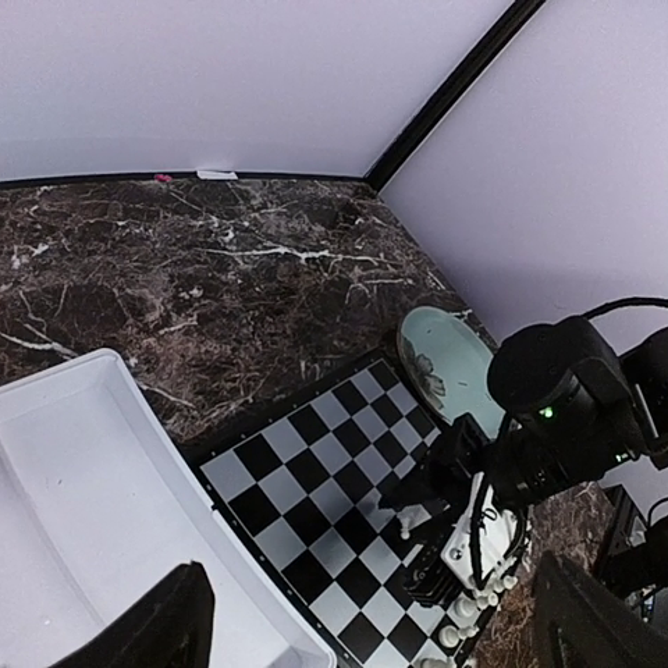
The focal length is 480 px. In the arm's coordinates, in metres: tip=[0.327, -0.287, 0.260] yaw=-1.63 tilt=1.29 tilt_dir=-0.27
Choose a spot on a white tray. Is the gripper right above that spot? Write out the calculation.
White tray: at (66, 501)
Spot straight below the gripper: (148, 655)
Error right in the image ≈ -0.077 m
Error up in the image ≈ 0.083 m
Image right, in the arm's axes = (cos(yaw), sin(yaw)) = (cos(-1.63), sin(-1.63)) = (-0.059, -0.998)
Image up, in the arm's axes = (-sin(yaw), cos(yaw)) = (0.998, -0.059)
Move = error right * image right + error up * image up = -0.077 * (-0.059, -0.998) + 0.083 * (0.998, -0.059) = (0.087, 0.072) m
Target = tip + move = (0.327, -0.287) + (0.087, 0.072) = (0.414, -0.215) m
Length of the move = sqrt(0.087^2 + 0.072^2) = 0.113 m
Lined up (within 0.02 m)? 0.113 >= 0.02, so no
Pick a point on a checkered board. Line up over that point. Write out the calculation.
Checkered board: at (298, 483)
Spot straight below the gripper: (148, 655)
Error right in the image ≈ 0.088 m
Error up in the image ≈ 0.153 m
Image right, in the arm's axes = (cos(yaw), sin(yaw)) = (cos(-1.63), sin(-1.63)) = (-0.059, -0.998)
Image up, in the arm's axes = (-sin(yaw), cos(yaw)) = (0.998, -0.059)
Move = error right * image right + error up * image up = 0.088 * (-0.059, -0.998) + 0.153 * (0.998, -0.059) = (0.148, -0.097) m
Target = tip + move = (0.327, -0.287) + (0.148, -0.097) = (0.475, -0.384) m
Length of the move = sqrt(0.148^2 + (-0.097)^2) = 0.177 m
Lined up already (within 0.02 m)? 0.177 >= 0.02, so no
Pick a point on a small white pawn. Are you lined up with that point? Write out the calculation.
Small white pawn: at (450, 639)
Spot straight below the gripper: (148, 655)
Error right in the image ≈ 0.234 m
Error up in the image ≈ 0.040 m
Image right, in the arm's axes = (cos(yaw), sin(yaw)) = (cos(-1.63), sin(-1.63)) = (-0.059, -0.998)
Image up, in the arm's axes = (-sin(yaw), cos(yaw)) = (0.998, -0.059)
Move = error right * image right + error up * image up = 0.234 * (-0.059, -0.998) + 0.040 * (0.998, -0.059) = (0.026, -0.236) m
Target = tip + move = (0.327, -0.287) + (0.026, -0.236) = (0.353, -0.523) m
Length of the move = sqrt(0.026^2 + (-0.236)^2) = 0.237 m
Lined up (within 0.02 m)? 0.237 >= 0.02, so no
